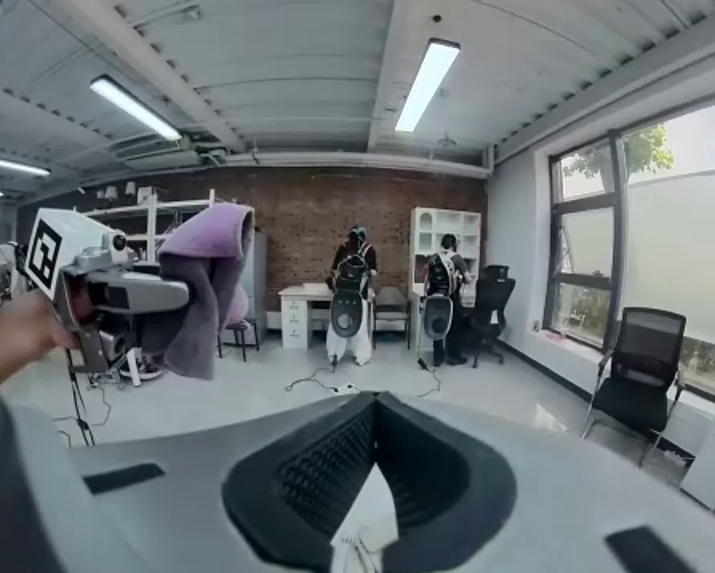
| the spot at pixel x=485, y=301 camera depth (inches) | 98.4 |
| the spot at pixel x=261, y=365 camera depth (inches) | 102.2 |
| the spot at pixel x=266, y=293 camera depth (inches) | 138.9 |
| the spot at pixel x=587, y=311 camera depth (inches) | 77.4 |
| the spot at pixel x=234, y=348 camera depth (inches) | 118.8 |
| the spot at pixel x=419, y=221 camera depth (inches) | 127.6 |
